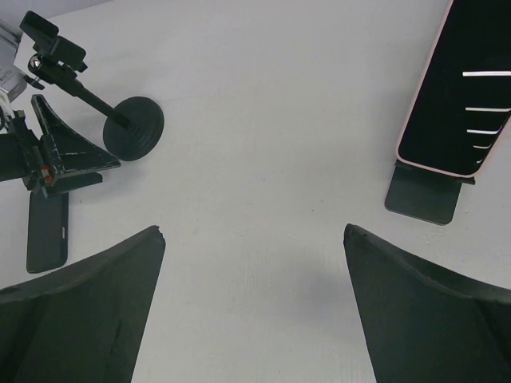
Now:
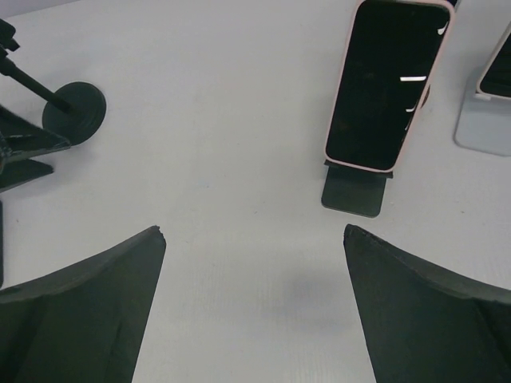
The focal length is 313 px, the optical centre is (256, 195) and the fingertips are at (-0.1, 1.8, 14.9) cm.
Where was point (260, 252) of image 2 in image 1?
[314, 252]
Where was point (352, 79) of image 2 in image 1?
[437, 76]
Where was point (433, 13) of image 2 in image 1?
out of view
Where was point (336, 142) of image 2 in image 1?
[411, 142]
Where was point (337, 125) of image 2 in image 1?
[414, 125]
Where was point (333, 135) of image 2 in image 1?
[408, 134]
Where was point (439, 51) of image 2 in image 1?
out of view
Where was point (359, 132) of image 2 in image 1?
[440, 132]
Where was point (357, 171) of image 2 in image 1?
[432, 174]
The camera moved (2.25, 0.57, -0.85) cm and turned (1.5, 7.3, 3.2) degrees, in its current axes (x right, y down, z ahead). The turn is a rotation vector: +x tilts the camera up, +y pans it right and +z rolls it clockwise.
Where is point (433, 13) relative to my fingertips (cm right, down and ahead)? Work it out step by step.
Match in image 1: out of view, so can't triangulate
Estimated depth ~ 23.0 cm
Right of the camera ~ 13.2 cm
Down from the camera ~ -13.6 cm
Offset = (right, down, depth) - fingertips = (13.2, -13.6, 23.0) - (-0.1, 1.8, 14.9) = (13.3, -15.4, 8.1) cm
Would the fingertips close on that exact spot? no
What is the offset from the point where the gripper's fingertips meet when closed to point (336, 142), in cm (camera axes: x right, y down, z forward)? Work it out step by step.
Match in image 1: (411, 142)
Lens distortion: small
Without the rotation = (411, 142) rotated by (-1.5, -7.3, -3.2) degrees = (361, 146)
Disparity in x = 361 - 336 = 25 px
Pixels from centre = 361 - 256 = 105 px
Depth = (focal length * move right - pixels from centre * move ahead) / disparity = (313 * 2.25 - 105 * (-0.85)) / 25 = (704.25 - (-89.25)) / 25 = 793.5 / 25 = 31.7 cm
Right of the camera = (x - centre x) * depth / focal length = (336 - 256) * 31.7 / 313 = 8.1 cm
Down from the camera = (y - centre y) * depth / focal length = (142 - 195) * 31.7 / 313 = -5.4 cm
Offset = (right, down, depth) - fingertips = (8.1, -5.4, 31.7) - (-0.1, 1.8, 14.9) = (8.2, -7.2, 16.8) cm
Would the fingertips close on that exact spot? no
